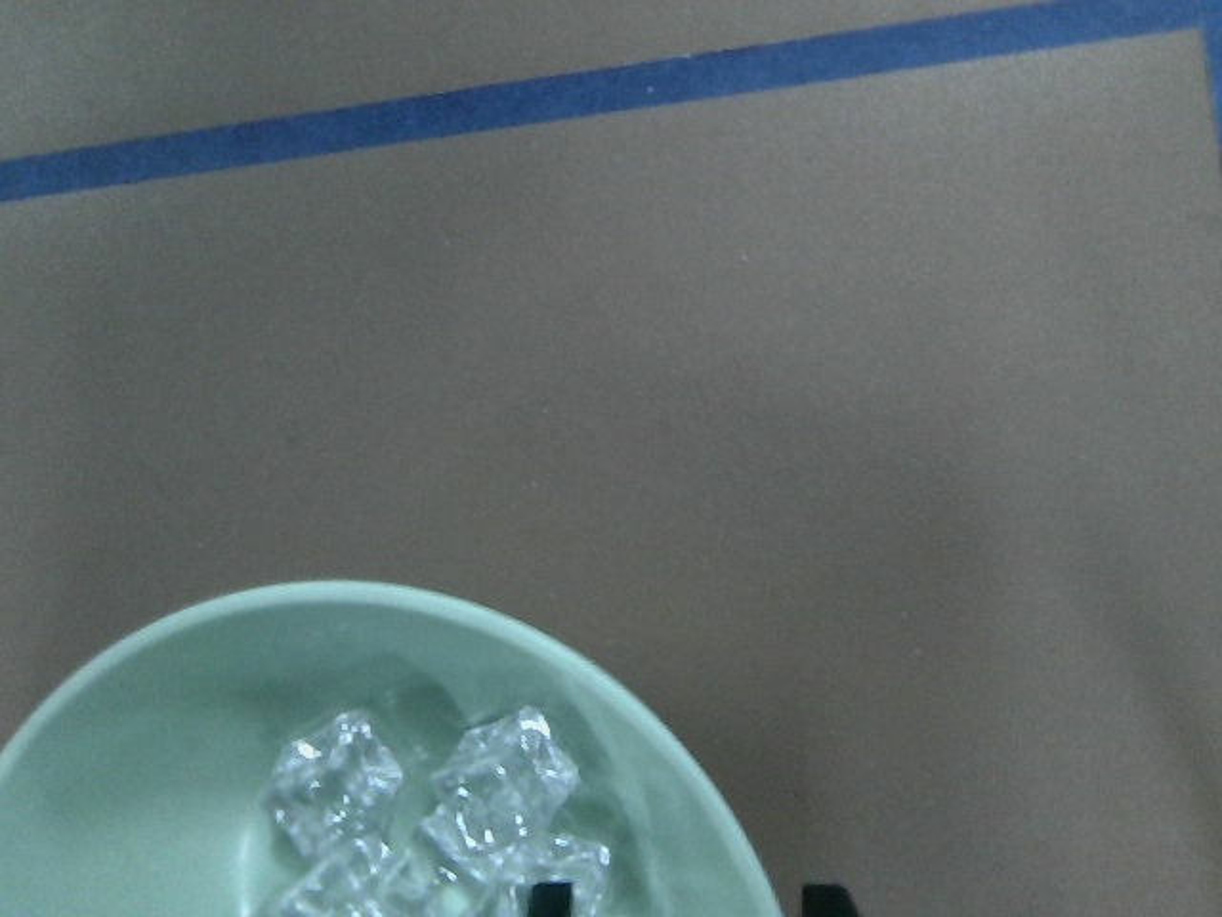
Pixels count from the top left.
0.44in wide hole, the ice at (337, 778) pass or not No
